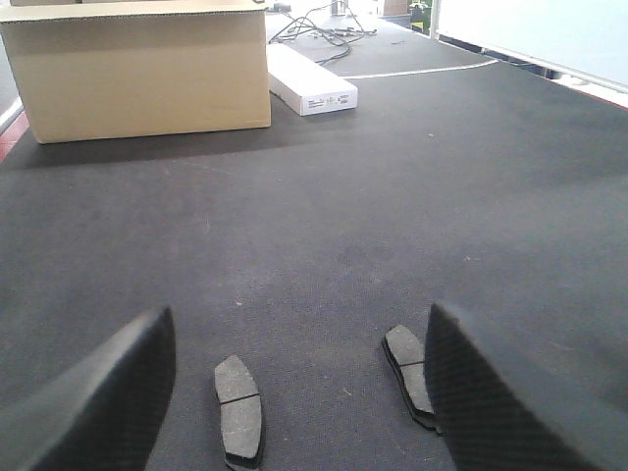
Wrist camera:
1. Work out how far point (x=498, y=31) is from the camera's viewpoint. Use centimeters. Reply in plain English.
The range from the camera to point (x=498, y=31) is 150.5 centimeters.
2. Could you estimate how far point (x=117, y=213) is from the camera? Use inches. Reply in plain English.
The z-distance from the camera to point (x=117, y=213) is 27.7 inches.
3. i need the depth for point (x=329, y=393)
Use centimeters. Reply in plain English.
The distance between the lens and point (x=329, y=393) is 41.5 centimeters.
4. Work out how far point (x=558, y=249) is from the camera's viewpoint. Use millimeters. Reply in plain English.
Measured from the camera, point (x=558, y=249) is 592 millimeters away.
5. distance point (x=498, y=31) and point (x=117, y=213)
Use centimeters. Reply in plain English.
The actual distance between point (x=498, y=31) and point (x=117, y=213) is close to 131.5 centimeters.
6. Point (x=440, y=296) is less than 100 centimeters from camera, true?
yes
